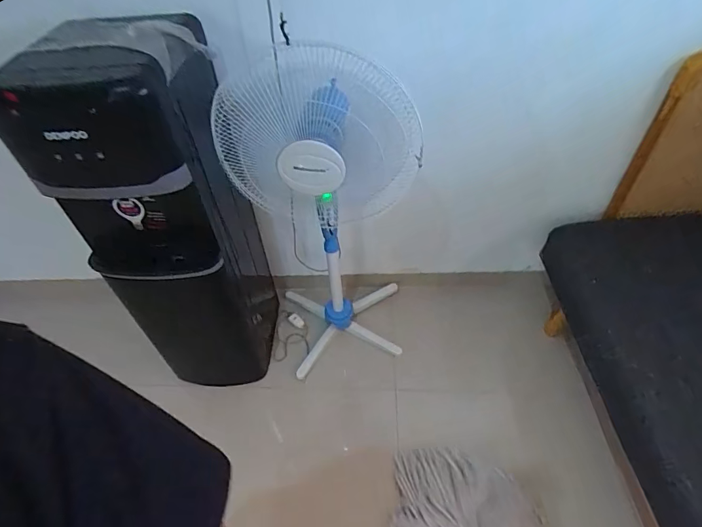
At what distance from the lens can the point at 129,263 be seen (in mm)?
1040

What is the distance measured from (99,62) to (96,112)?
0.088m

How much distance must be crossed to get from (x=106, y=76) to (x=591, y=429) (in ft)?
5.004

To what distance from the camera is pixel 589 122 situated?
1.083 metres

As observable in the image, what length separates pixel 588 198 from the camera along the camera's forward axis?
1.299m

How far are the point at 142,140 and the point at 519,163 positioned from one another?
38.94 inches

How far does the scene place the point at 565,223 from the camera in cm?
137.5

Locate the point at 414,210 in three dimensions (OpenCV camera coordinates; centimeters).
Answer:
(21.4, -17.9, 140.4)

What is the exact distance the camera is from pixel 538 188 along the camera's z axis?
128.5cm

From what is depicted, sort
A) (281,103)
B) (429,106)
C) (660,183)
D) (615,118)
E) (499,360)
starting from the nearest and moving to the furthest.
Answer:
1. (281,103)
2. (429,106)
3. (615,118)
4. (660,183)
5. (499,360)

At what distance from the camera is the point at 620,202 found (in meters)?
1.305

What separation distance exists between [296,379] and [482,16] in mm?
1199

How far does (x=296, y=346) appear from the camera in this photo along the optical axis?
1.514 metres

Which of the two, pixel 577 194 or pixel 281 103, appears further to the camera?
pixel 577 194

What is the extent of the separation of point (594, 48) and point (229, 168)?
833 mm

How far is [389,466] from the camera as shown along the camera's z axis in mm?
1293

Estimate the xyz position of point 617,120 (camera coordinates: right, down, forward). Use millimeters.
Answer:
(687, -367, 1085)

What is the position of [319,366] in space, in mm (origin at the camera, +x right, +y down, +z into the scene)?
(-116, 371, 1483)

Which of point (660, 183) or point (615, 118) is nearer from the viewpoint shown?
point (615, 118)

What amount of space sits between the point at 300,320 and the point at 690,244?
4.131 ft

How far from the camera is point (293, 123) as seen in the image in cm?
90.0

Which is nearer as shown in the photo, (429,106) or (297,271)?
(429,106)

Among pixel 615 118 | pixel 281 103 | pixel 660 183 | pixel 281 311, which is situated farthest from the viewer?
pixel 281 311
